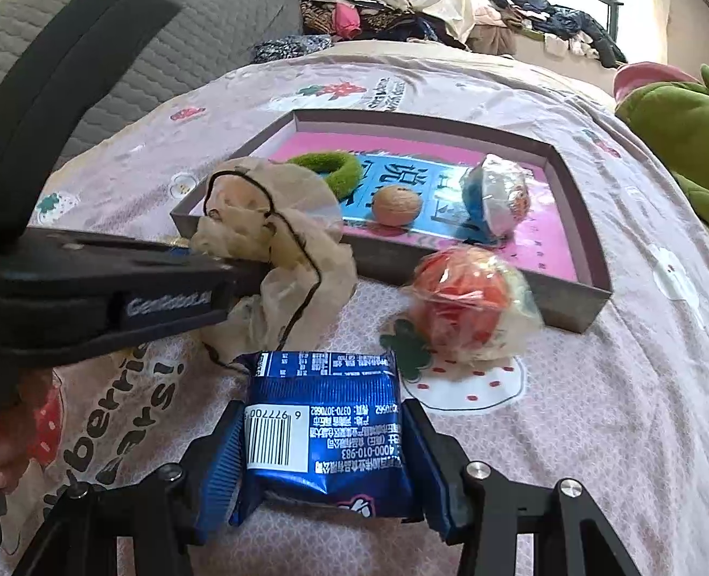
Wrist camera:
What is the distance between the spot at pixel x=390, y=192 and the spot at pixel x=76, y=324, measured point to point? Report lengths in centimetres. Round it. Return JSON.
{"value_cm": 19}
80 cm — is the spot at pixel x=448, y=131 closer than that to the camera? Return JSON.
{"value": true}
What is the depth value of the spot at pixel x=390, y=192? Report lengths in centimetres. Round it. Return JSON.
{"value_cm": 21}
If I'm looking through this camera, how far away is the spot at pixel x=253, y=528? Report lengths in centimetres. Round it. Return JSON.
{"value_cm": 10}
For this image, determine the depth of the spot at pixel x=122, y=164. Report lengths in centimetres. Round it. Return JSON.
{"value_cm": 36}
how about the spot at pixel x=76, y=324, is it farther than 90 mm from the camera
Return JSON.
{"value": false}
